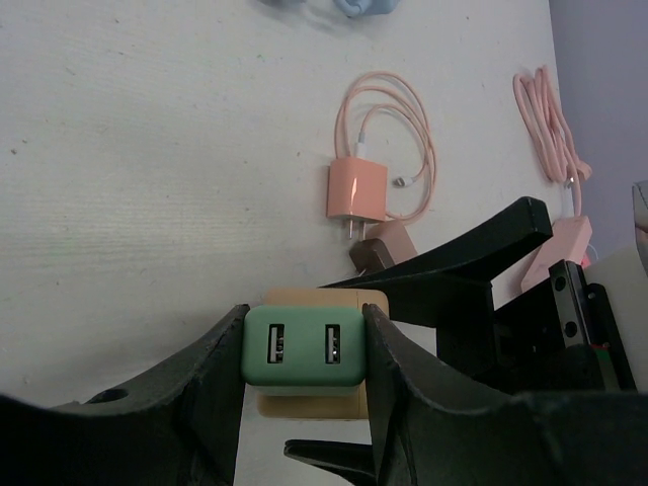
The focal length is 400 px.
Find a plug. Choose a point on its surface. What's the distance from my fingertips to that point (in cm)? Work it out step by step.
Where the fingertips would meet: pixel (308, 311), depth ≈ 14.8 cm
Plug: pixel (302, 351), depth ≈ 12.3 cm
Forward = object depth - fingertip depth = 12.3 - 14.8 = -2.5 cm
Right of the fingertips ≈ -0.1 cm
Down from the fingertips ≈ 0.8 cm
Total distance = sqrt(forward^2 + right^2 + down^2) = sqrt((-2.5)^2 + (-0.1)^2 + 0.8^2) = 2.6 cm
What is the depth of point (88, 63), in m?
0.200
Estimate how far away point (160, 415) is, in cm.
6.2
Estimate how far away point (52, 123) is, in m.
0.187
